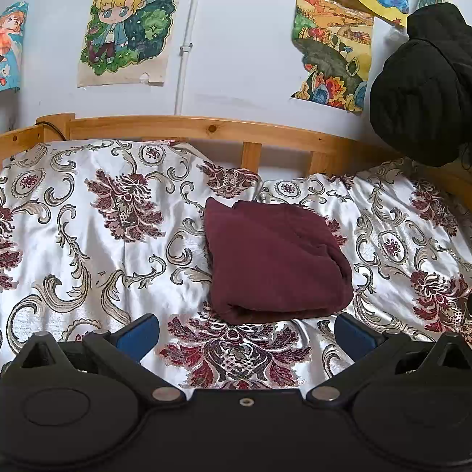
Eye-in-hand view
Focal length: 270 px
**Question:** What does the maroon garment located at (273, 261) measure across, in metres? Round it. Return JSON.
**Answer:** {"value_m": 0.20}

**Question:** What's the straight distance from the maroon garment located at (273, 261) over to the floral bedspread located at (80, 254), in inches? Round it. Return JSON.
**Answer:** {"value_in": 11}

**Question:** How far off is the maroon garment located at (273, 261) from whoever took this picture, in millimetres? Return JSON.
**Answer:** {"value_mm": 392}

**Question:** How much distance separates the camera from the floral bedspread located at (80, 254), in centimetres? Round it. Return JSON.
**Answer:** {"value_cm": 33}

